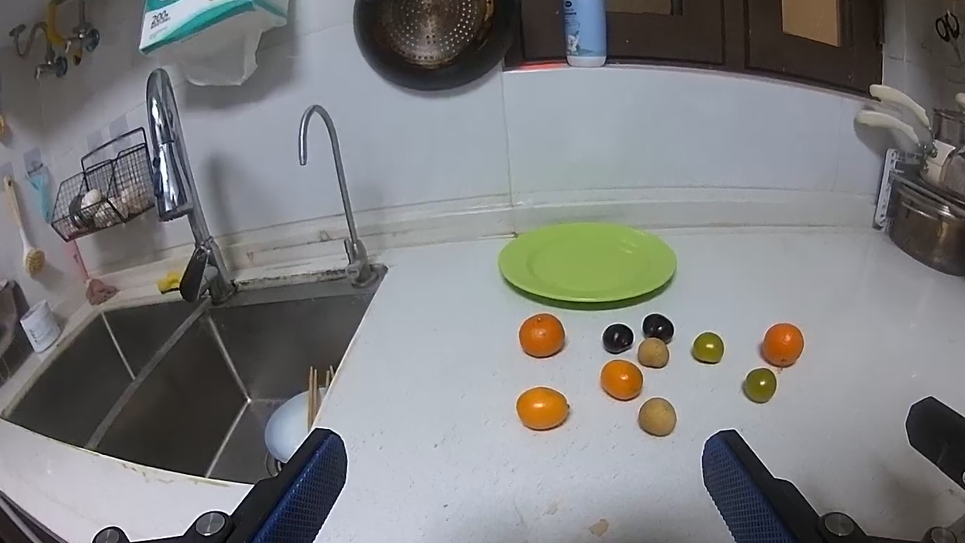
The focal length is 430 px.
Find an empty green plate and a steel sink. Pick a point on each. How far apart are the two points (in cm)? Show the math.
Empty green plate: pixel (588, 262), depth ~ 54.3 cm
Steel sink: pixel (171, 375), depth ~ 47.3 cm
Difference in the image plane ~ 61.8 cm
Depth difference = 54.3 - 47.3 = 7.0 cm
Total distance = sqrt(difference in the image plane**2 + depth difference**2) = sqrt(61.8**2 + 7.0**2) = 62.2 cm
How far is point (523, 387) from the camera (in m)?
0.358
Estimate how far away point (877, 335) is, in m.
0.369
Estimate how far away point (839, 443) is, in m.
0.263
